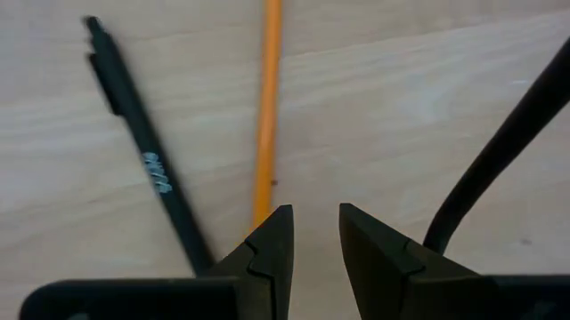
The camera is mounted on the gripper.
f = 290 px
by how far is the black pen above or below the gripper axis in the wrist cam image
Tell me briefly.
About 4.6 centimeters up.

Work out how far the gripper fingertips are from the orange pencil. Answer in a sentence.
I estimate 8.4 centimeters.

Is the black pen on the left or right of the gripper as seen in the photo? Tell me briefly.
Looks like left.

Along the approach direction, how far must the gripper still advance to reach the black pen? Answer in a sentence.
That'd be 3.5 centimeters.

